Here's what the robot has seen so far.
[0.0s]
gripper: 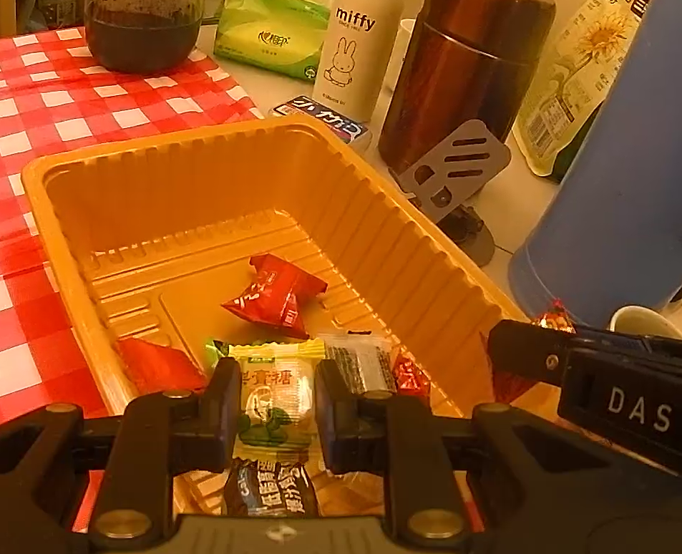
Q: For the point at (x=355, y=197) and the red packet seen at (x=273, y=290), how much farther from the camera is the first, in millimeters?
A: The distance from the camera to the point at (x=355, y=197) exceeds that to the red packet seen at (x=273, y=290) by 57 mm.
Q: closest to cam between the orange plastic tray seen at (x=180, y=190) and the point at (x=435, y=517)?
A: The orange plastic tray seen at (x=180, y=190) and the point at (x=435, y=517) differ in depth, and the closer of them is the point at (x=435, y=517).
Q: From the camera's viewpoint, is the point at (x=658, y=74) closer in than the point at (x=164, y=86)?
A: yes
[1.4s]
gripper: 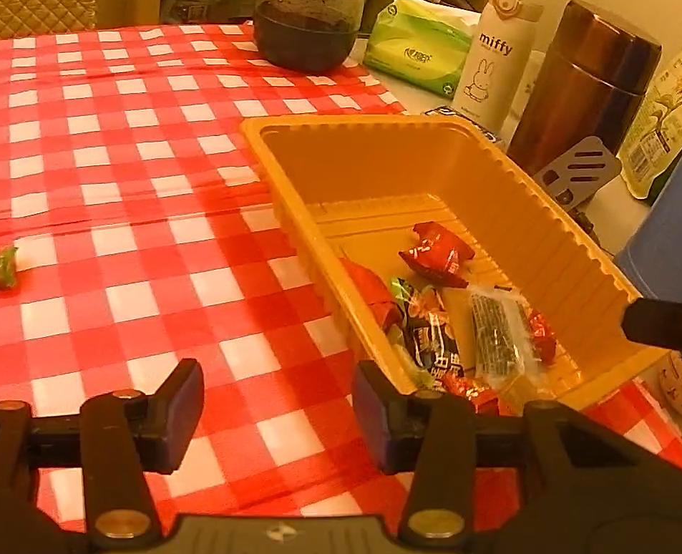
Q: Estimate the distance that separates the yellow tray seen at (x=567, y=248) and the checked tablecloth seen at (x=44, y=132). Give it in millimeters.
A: The distance from the yellow tray seen at (x=567, y=248) to the checked tablecloth seen at (x=44, y=132) is 442 mm.
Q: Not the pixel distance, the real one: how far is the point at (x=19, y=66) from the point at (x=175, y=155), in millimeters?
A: The distance separating the point at (x=19, y=66) and the point at (x=175, y=155) is roughly 255 mm.
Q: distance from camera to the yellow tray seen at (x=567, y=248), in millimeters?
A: The yellow tray seen at (x=567, y=248) sits 373 mm from the camera.
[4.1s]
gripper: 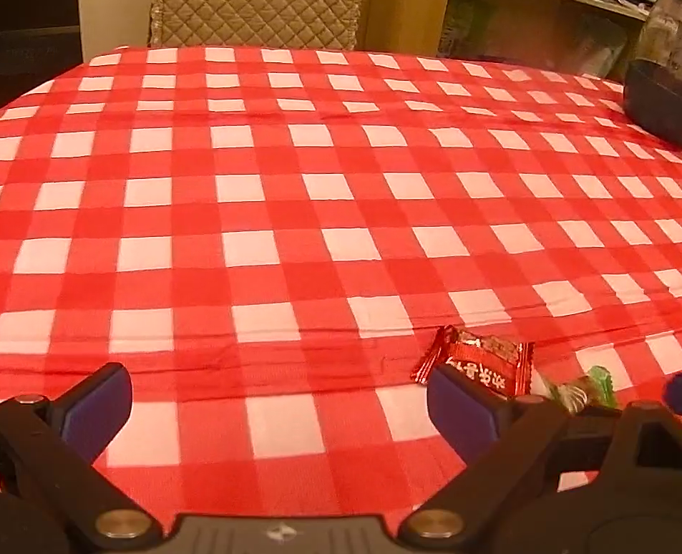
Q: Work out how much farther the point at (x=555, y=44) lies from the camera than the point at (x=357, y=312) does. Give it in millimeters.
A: From the viewpoint, the point at (x=555, y=44) is farther than the point at (x=357, y=312) by approximately 1089 mm.
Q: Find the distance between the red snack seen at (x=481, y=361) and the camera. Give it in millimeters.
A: From the viewpoint of this photo, the red snack seen at (x=481, y=361) is 230 mm away.
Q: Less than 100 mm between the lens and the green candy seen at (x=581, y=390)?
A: no
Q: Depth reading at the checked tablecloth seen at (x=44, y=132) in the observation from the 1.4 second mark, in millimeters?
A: The distance from the camera to the checked tablecloth seen at (x=44, y=132) in the observation from the 1.4 second mark is 406 mm.
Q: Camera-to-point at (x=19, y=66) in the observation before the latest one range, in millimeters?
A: The depth of the point at (x=19, y=66) in the observation before the latest one is 480 mm.
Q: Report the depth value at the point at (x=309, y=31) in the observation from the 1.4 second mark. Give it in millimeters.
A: The depth at the point at (x=309, y=31) in the observation from the 1.4 second mark is 557 mm.
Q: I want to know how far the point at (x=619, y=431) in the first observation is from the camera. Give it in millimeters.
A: The point at (x=619, y=431) in the first observation lies at roughly 118 mm from the camera.
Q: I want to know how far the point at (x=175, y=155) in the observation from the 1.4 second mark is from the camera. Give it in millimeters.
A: In camera coordinates, the point at (x=175, y=155) in the observation from the 1.4 second mark has a depth of 426 mm.
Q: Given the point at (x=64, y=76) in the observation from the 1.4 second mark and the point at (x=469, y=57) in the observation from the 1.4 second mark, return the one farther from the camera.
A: Of the point at (x=64, y=76) in the observation from the 1.4 second mark and the point at (x=469, y=57) in the observation from the 1.4 second mark, the more distant from the viewpoint is the point at (x=469, y=57) in the observation from the 1.4 second mark.
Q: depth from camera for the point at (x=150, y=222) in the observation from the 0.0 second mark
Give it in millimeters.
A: Along the camera's viewing axis, the point at (x=150, y=222) in the observation from the 0.0 second mark is 335 mm out.
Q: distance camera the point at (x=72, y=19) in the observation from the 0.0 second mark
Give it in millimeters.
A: The depth of the point at (x=72, y=19) in the observation from the 0.0 second mark is 1122 mm.
